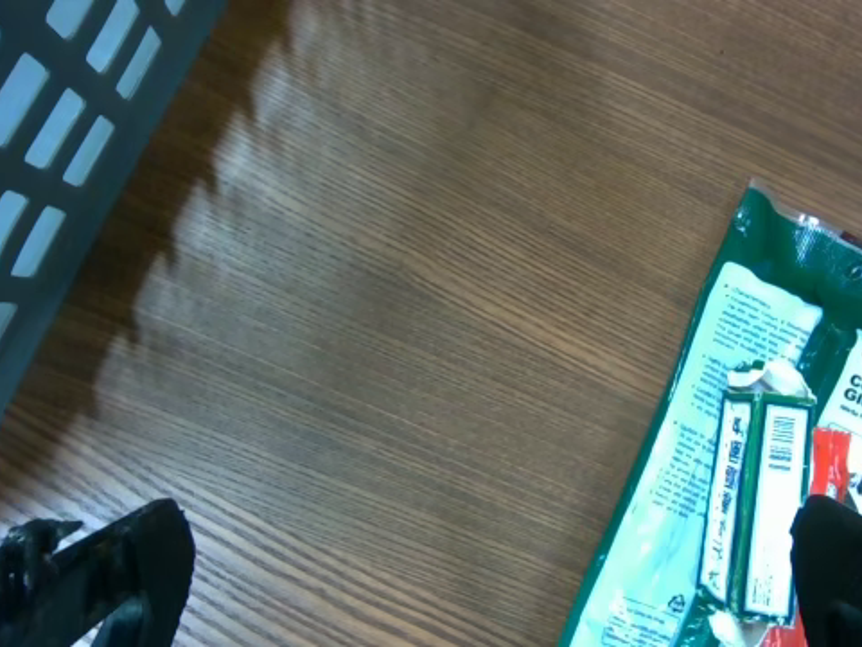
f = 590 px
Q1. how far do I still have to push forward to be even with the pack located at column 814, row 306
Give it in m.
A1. Approx. 0.181 m

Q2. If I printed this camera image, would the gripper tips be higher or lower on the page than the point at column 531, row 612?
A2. Higher

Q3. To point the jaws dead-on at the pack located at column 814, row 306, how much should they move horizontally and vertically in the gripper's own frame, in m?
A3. Right 0.151 m, then down 0.041 m

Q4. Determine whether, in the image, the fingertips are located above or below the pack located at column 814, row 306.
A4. Below

